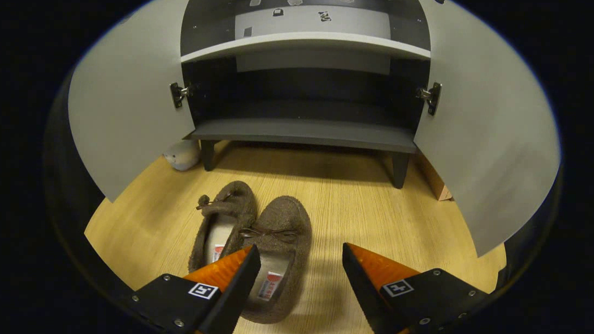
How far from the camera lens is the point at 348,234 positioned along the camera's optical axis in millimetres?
269

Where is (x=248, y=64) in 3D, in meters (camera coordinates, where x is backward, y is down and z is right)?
(-0.531, -0.439, -0.182)

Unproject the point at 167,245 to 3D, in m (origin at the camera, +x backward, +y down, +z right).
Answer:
(-0.235, 0.174, -0.255)

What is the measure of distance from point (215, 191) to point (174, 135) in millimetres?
173

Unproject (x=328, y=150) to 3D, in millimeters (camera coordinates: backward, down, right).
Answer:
(-494, -54, 92)

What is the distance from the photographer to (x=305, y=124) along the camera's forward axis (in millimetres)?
343

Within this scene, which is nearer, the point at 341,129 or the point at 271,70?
the point at 341,129

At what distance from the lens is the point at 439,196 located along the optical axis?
0.983 ft

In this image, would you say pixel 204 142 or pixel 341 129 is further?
pixel 204 142

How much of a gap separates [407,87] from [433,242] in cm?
39.1

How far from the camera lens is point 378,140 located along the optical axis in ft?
0.93

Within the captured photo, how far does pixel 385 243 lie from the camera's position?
0.24 metres

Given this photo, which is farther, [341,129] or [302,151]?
[302,151]

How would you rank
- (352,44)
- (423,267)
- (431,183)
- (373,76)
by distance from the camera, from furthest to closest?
(373,76) > (431,183) > (352,44) > (423,267)

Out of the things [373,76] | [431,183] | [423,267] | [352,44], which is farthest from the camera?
[373,76]

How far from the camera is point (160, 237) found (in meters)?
0.25

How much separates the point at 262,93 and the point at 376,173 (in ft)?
1.69

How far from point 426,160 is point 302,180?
337 millimetres

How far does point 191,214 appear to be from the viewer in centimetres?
30.8

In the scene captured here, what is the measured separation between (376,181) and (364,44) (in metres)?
0.33

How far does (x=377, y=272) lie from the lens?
88 millimetres

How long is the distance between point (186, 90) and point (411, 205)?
554 millimetres

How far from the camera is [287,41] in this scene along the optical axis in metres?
0.22
